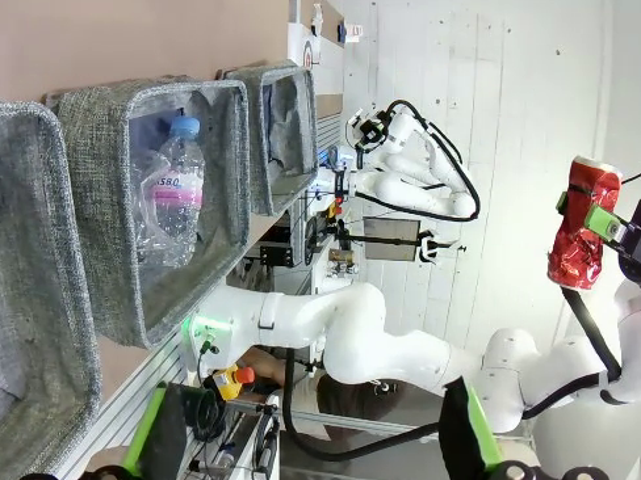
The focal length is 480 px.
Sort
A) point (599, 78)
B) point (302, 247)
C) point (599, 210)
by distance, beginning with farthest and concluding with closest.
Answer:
point (599, 78)
point (302, 247)
point (599, 210)

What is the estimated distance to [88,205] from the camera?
13.04 inches

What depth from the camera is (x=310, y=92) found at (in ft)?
2.930

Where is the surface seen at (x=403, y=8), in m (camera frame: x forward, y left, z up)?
(3.059, -0.605, 1.637)

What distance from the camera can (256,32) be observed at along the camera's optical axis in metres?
0.784

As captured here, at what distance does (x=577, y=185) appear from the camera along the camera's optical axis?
1.318 ft

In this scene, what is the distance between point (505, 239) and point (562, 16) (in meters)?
1.713

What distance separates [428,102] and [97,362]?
3256 mm

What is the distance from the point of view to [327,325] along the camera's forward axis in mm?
930

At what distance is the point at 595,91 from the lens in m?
2.901

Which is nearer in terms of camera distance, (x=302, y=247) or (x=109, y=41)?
(x=109, y=41)

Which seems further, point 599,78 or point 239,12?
point 599,78

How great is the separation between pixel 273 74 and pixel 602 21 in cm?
320.0

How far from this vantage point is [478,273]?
3.510m

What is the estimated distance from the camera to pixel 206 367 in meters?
0.988

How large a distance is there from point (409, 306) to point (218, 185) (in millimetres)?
3281

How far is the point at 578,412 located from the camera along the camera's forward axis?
2.905 metres

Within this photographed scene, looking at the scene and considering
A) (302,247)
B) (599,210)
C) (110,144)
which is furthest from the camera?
(302,247)

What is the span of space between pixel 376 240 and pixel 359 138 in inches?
28.03

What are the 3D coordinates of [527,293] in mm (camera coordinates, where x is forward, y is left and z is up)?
(3466, -1621, -393)

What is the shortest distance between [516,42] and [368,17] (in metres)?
1.061

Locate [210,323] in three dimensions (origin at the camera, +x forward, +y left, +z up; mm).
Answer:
(943, 223, -170)

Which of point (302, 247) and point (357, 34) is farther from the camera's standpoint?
point (357, 34)
